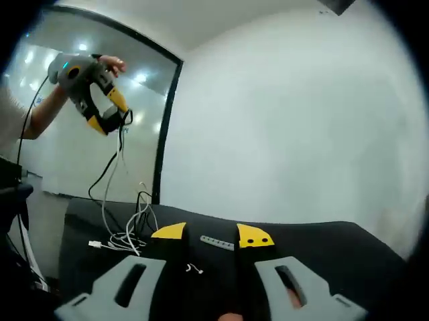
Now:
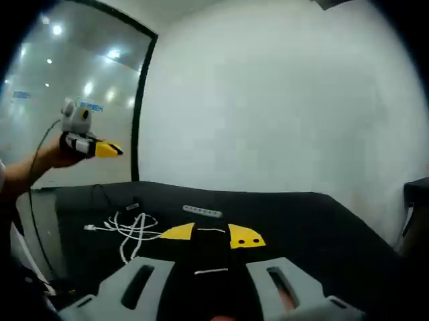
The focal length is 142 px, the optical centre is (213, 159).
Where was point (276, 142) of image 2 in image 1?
[304, 171]
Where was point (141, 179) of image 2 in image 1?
[161, 203]
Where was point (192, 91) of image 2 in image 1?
[218, 119]
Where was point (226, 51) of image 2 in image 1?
[250, 78]
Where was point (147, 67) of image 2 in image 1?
[173, 93]
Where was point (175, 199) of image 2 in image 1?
[194, 227]
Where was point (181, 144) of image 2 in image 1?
[206, 173]
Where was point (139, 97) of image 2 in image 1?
[165, 122]
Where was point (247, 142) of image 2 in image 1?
[273, 172]
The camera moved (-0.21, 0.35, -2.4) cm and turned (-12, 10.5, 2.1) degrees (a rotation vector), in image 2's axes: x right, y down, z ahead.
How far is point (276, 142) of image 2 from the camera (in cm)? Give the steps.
In image 1: (304, 171)
Lens distortion: too large to triangulate
Depth by eye ≈ 58.3 cm
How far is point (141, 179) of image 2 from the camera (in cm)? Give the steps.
In image 1: (161, 203)
Lens distortion: too large to triangulate
Depth by eye ≈ 101.0 cm
